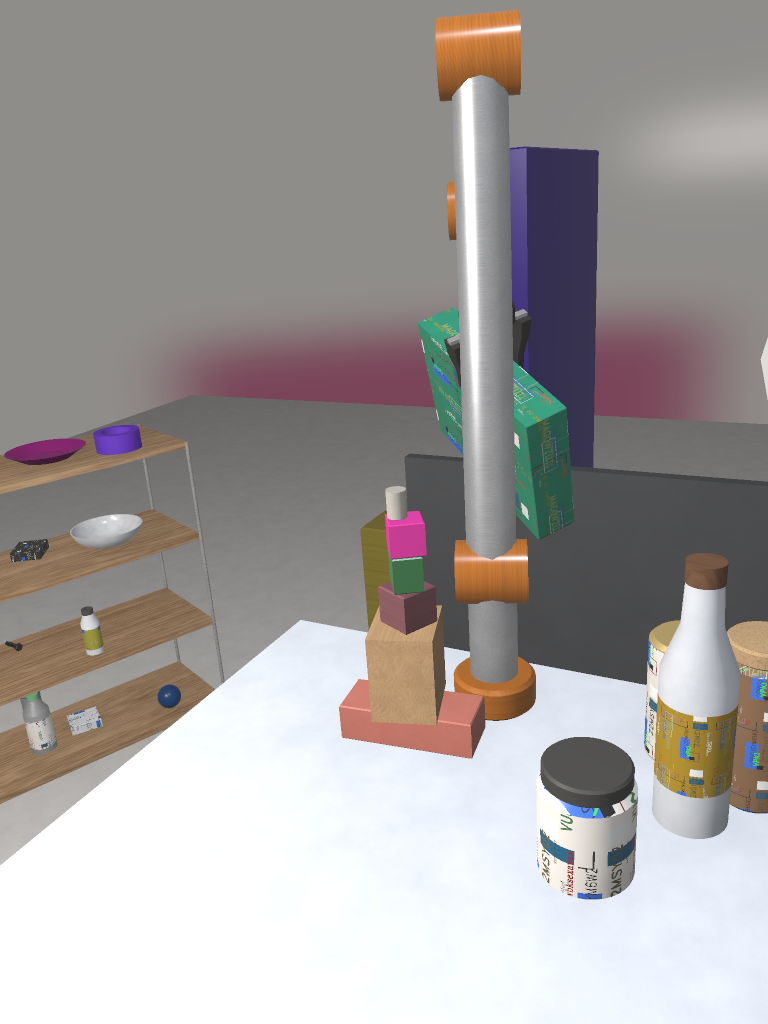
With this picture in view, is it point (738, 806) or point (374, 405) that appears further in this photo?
point (374, 405)

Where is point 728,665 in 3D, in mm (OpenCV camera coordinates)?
(259, 116, 642)

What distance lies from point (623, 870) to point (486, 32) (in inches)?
26.25

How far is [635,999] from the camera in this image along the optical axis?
55.5 centimetres

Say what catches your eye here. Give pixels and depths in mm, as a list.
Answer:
- bottle (697, 709): 646 mm
- cap (396, 503): 753 mm

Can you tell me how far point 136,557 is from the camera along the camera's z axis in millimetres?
2204

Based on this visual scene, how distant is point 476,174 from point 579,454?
83.38 inches

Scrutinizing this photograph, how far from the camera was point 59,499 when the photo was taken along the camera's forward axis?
4.417 metres

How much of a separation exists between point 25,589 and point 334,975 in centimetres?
167.3

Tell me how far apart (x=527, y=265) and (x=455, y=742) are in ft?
5.241

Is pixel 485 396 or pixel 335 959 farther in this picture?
pixel 485 396

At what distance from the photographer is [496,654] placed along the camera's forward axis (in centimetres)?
84.7

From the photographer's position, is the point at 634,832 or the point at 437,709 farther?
the point at 437,709

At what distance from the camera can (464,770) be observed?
2.583 feet

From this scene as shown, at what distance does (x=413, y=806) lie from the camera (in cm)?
74.6

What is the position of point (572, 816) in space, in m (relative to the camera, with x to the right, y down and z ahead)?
(0.134, 0.217, 0.607)

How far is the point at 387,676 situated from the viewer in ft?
2.572

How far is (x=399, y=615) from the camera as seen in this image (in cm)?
77.5
